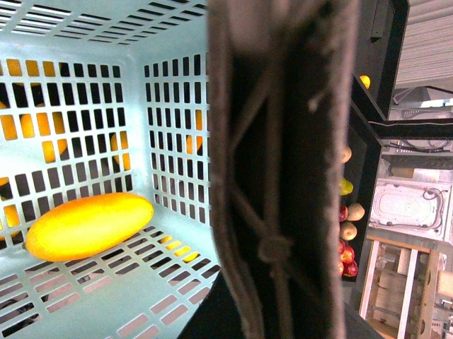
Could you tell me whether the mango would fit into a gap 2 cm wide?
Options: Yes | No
No
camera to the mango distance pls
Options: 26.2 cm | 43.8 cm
26.2 cm
